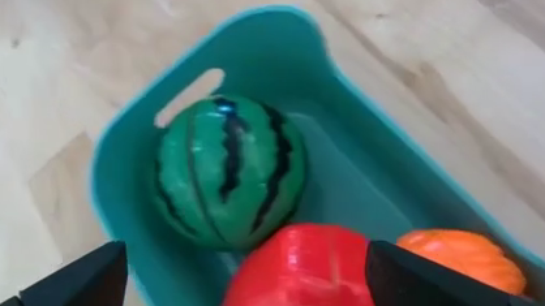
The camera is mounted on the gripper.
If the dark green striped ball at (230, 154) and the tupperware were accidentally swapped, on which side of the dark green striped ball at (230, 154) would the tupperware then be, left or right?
left
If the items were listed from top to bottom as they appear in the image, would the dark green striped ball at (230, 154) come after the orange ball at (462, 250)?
no
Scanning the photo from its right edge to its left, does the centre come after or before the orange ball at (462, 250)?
after
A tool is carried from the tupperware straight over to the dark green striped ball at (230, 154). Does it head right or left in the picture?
left
